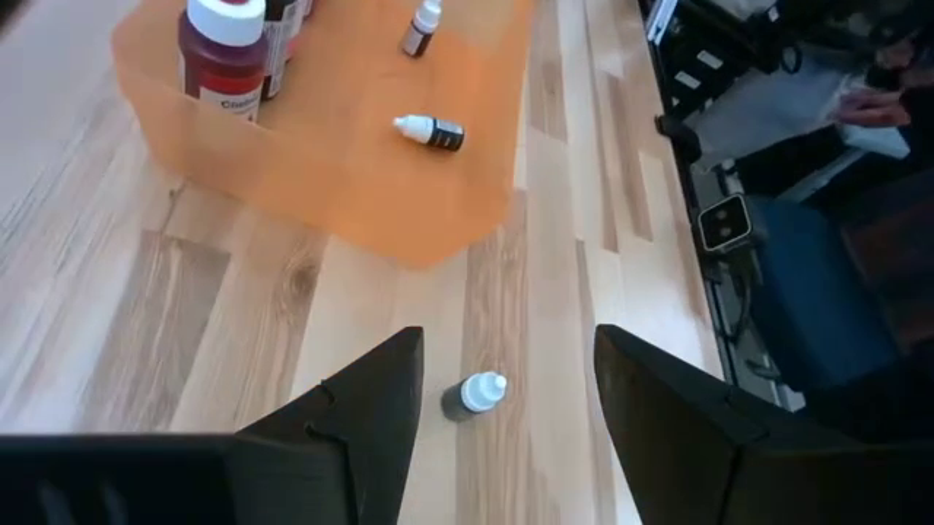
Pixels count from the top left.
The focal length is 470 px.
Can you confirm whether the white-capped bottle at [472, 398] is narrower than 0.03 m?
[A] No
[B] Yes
B
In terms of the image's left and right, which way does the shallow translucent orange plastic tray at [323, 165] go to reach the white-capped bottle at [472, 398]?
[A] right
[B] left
A
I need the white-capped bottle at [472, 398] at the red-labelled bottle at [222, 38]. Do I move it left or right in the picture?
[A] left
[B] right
A
